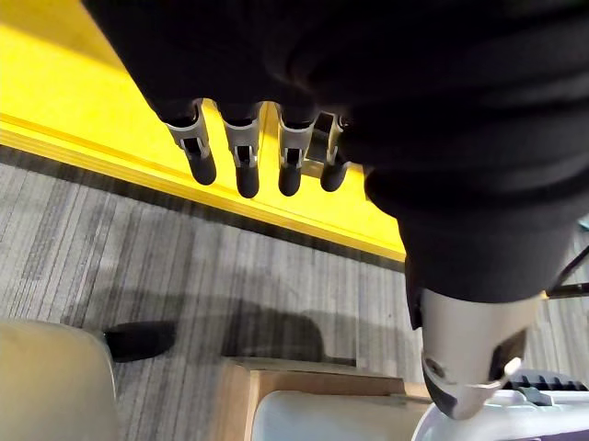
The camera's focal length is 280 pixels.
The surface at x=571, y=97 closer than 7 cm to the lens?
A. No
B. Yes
B.
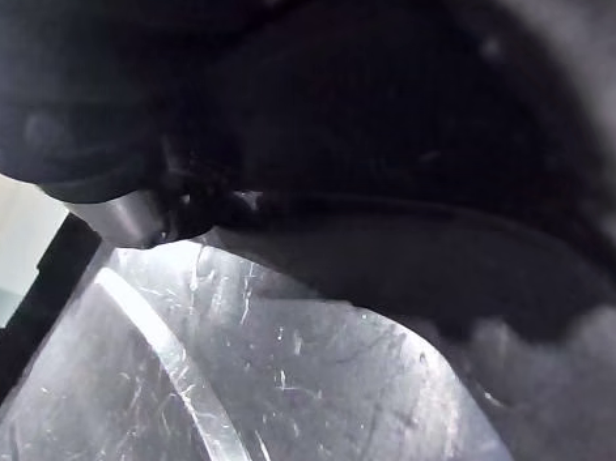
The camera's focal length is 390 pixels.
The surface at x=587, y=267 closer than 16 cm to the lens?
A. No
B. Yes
B.
